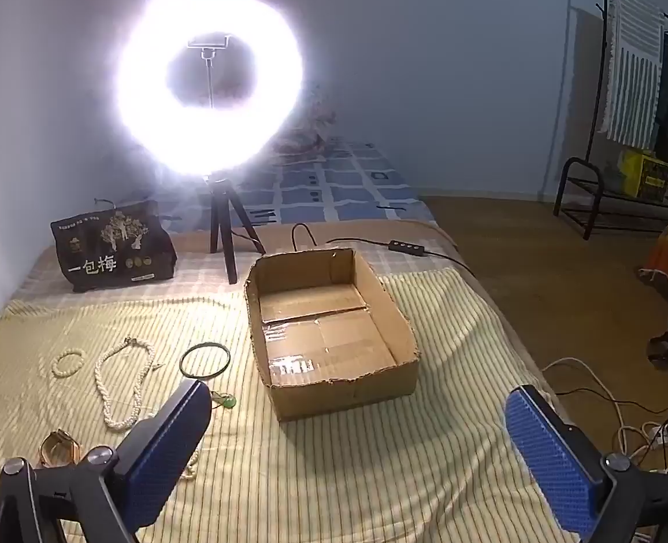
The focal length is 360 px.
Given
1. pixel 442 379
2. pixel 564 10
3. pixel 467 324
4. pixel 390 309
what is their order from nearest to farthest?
1. pixel 442 379
2. pixel 390 309
3. pixel 467 324
4. pixel 564 10

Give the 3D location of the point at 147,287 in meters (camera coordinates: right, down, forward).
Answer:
(-0.341, 0.028, 0.586)

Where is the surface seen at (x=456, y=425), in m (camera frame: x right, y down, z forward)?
(0.132, 0.168, 0.346)

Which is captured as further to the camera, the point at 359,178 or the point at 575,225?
the point at 575,225

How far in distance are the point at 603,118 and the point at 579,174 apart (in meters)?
0.447

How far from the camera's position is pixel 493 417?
13.86 inches

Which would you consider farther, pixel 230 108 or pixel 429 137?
pixel 429 137

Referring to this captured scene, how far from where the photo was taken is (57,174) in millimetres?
867

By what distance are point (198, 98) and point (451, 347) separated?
53.6cm

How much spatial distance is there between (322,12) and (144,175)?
1.124 metres

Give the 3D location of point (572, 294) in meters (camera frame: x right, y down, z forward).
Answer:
(0.903, 0.084, 1.129)

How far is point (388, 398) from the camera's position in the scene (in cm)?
38.2

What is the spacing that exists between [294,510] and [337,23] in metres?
1.846

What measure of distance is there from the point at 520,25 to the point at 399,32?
28.40 inches

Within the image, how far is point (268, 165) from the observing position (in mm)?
1306

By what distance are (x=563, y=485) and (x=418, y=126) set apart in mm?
1924

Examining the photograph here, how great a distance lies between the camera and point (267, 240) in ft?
2.406

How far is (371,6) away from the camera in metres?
1.394

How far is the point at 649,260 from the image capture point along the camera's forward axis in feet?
3.772

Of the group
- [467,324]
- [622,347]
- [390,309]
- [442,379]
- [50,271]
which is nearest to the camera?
[442,379]

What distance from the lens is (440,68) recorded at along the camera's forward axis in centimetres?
158.2

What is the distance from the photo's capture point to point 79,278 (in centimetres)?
55.9
